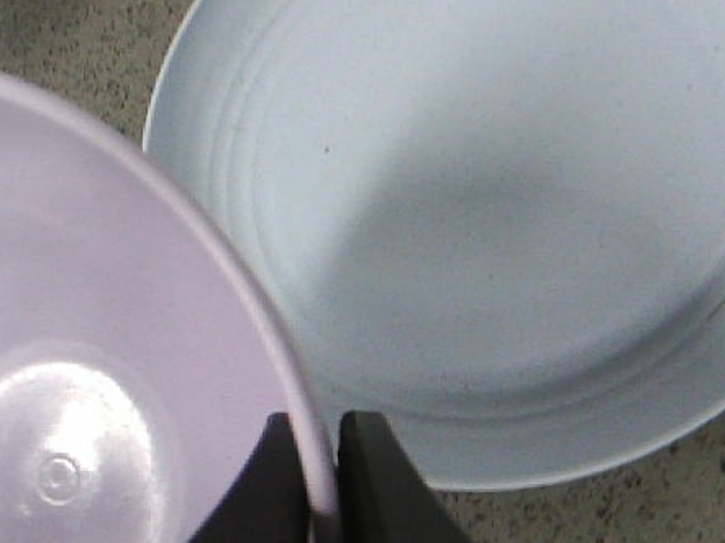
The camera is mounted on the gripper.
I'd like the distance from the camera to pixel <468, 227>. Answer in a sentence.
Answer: The camera is 25.5 centimeters from pixel <468, 227>.
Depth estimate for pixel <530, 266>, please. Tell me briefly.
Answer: Maybe 24.6 centimeters.
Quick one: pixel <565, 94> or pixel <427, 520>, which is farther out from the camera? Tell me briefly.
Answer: Looks like pixel <565, 94>.
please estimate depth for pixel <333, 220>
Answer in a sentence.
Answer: The camera is 27.0 centimeters from pixel <333, 220>.
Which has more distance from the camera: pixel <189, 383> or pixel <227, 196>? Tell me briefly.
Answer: Probably pixel <227, 196>.
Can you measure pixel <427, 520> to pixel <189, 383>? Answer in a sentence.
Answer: It comes to 7.0 centimeters.
